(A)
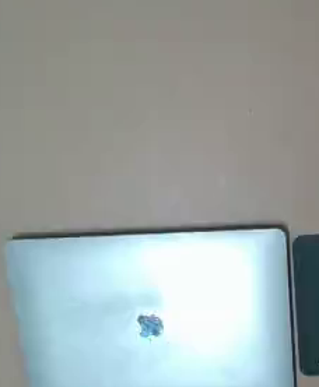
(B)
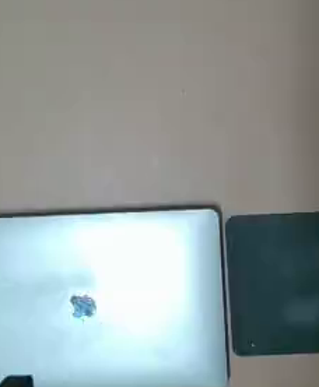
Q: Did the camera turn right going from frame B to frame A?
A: no
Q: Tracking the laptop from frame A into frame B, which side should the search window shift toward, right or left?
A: left
